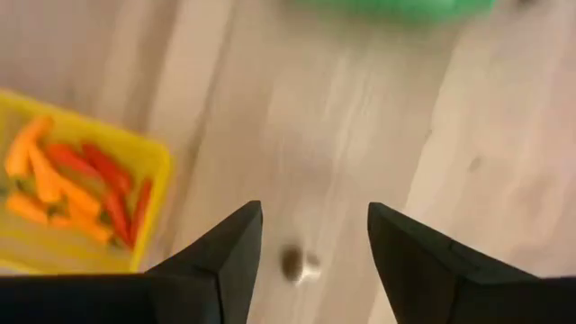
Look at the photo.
Weighing the spot at 198,265 against the spot at 418,51 for camera distance, the nearer is the spot at 198,265.
From the spot at 198,265 to the spot at 135,240 it is 21 centimeters.
The depth at the spot at 285,225 is 26 centimeters.
A straight line from the spot at 64,60 to the spot at 58,272 would be 18 centimeters long.
Going straight from the spot at 285,225 to the spot at 418,51 covers 19 centimeters.
